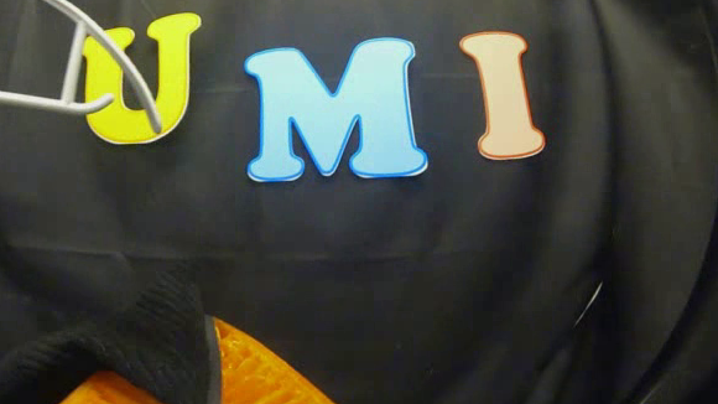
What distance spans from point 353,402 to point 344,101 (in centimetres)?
70.9

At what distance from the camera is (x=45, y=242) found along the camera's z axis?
0.638 meters

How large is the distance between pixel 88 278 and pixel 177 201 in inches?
10.68

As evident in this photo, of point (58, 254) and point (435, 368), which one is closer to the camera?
point (58, 254)

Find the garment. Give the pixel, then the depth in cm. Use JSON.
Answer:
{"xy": [146, 341], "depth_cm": 10.0}

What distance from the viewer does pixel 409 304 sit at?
0.787m

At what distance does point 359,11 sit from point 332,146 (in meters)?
0.322

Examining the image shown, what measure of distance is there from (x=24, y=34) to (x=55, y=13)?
104 millimetres

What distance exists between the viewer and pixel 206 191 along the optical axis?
709 millimetres

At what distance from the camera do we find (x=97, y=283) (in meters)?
0.665

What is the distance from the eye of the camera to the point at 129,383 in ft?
0.281

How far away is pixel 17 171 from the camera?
2.039 ft

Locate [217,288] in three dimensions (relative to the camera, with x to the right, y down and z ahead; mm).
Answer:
(-262, 195, 724)

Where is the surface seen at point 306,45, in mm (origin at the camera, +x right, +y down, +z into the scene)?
(-87, -346, 727)

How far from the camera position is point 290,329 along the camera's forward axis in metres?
0.751

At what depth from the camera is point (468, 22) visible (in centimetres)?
76.1
